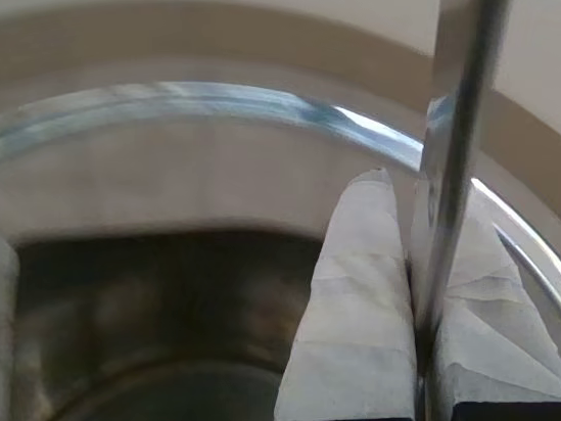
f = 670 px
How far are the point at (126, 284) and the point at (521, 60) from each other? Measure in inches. Somewhere around 6.0 in.
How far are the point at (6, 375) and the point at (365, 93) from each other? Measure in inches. Somewhere around 5.0 in.
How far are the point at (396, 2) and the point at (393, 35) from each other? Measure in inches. Somewhere around 0.7 in.
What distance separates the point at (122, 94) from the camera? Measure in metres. The point at (122, 94) sits about 0.198 m away.
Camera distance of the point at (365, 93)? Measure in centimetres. It's roughly 20.9 cm from the lens.
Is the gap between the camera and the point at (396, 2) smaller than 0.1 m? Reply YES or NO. NO
